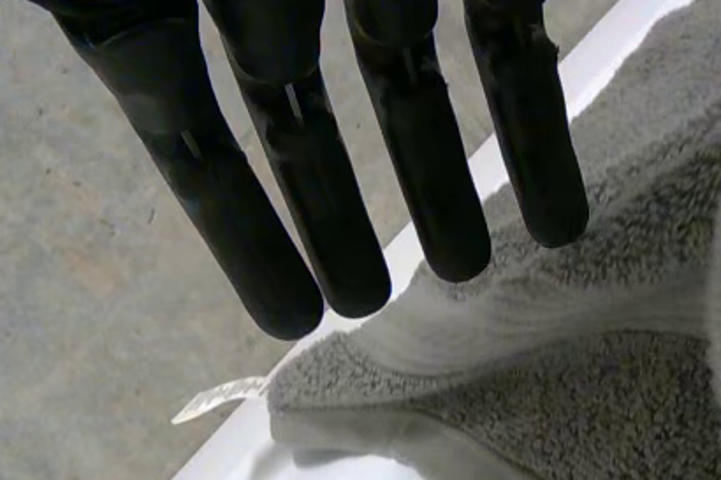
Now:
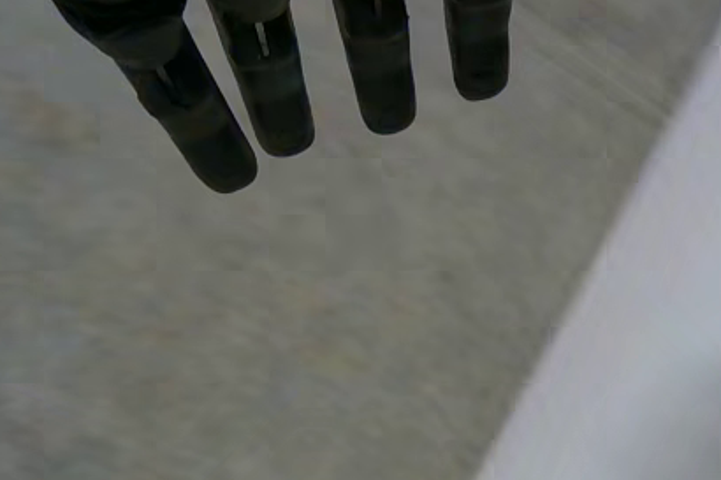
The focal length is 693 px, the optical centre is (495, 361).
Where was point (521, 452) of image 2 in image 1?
[263, 400]
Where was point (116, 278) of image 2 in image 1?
out of view
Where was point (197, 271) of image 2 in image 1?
out of view
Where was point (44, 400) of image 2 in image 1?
out of view
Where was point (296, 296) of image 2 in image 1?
[70, 197]
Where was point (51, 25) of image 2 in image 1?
out of view
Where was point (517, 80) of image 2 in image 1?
[349, 57]
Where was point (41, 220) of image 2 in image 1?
out of view
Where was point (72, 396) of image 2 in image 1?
out of view
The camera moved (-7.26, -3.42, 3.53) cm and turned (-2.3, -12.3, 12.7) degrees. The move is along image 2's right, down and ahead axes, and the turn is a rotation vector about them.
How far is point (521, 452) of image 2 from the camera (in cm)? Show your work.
In image 1: (263, 400)
Lens distortion: small
Corrected for the turn = (263, 400) rotated by (2.3, 12.3, -12.7) degrees = (429, 403)
Shift in x = 429 − 521 = -92 px
Pixels from centre = 429 − 495 = -66 px
Depth = (focal length × move right − pixels from centre × move ahead) / shift = (693 × (-7.26) − (-66) × 3.53) / (-92) = (-5031.18 − (-232.98)) / (-92) = -4798.2 / (-92) = 52.2 cm
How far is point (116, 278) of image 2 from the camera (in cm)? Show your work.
In image 1: out of view, so can't triangulate
Depth ≈ 51.2 cm
